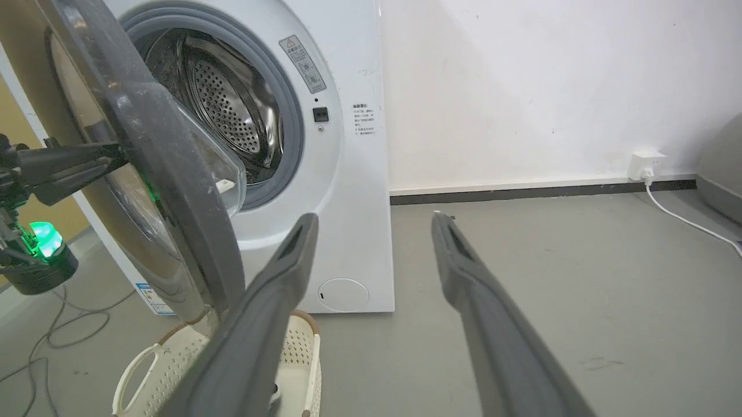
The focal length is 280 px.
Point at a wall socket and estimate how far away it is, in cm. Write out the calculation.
Location: (647, 158)
Edges: (631, 161), (658, 169)
Size in pixels = sqrt((658 - 631)**2 + (169 - 161)**2) = 28 px
Actual size ~ 9.1 cm
Depth = focal length * actual size / size in pixels = 280 * 9.1 / 28 = 91.0 cm
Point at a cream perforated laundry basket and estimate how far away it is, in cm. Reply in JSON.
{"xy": [176, 351], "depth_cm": 52.4}
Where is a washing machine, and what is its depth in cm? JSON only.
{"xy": [264, 65], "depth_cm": 41.2}
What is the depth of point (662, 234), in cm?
83.6
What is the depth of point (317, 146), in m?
0.48
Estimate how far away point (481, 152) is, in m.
0.99
